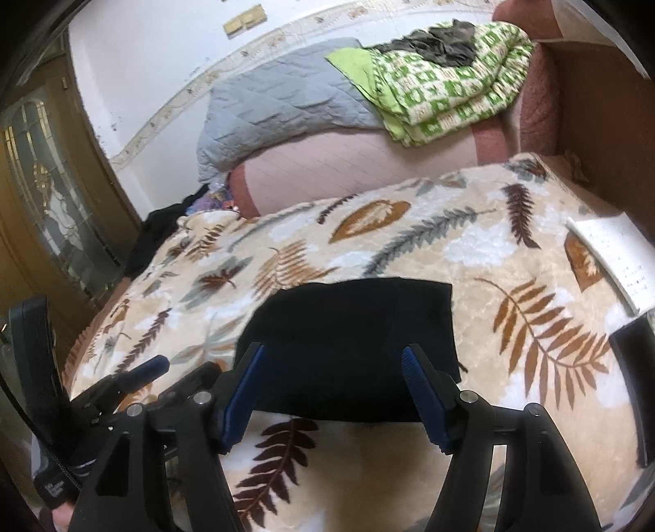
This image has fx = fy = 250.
Of point (328, 311) and point (231, 434), which one is farther from the camera?
Answer:
point (328, 311)
How far from the camera would you say point (394, 79) is? (Unit: inches) Number only.
Answer:
15.6
is point (166, 401) closer than 7 inches to the camera
Reply YES or NO.
Answer:
YES
In this photo, does point (197, 240) lie less than 10 inches from the point the shot was taken from? Reply YES or NO.
Answer:
NO
